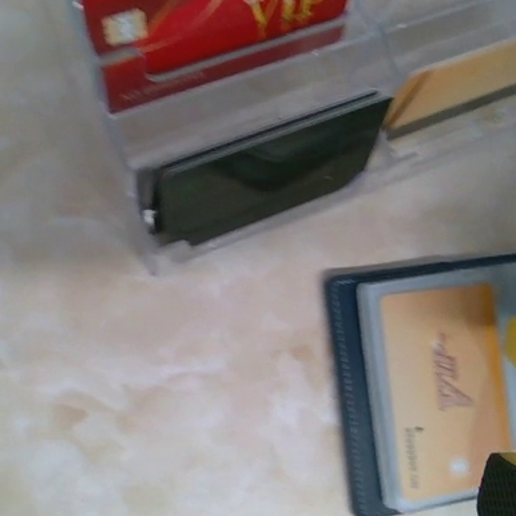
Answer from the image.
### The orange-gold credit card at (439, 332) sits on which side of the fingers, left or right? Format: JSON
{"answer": "right"}

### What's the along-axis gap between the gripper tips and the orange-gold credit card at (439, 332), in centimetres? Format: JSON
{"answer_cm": 12.2}

